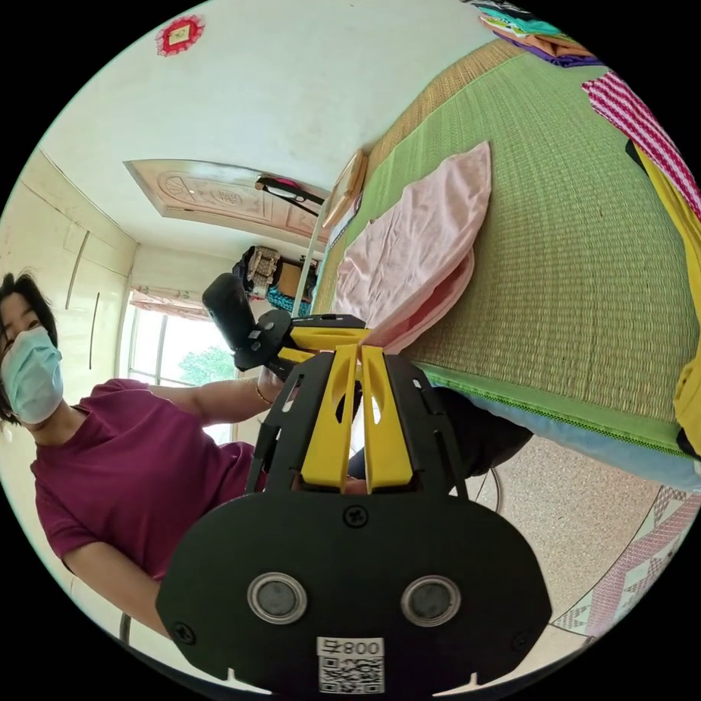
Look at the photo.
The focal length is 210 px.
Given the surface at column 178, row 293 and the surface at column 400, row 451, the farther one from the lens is the surface at column 178, row 293.
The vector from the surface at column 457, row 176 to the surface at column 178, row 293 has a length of 383.2 centimeters.
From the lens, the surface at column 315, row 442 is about 6.9 centimeters away.
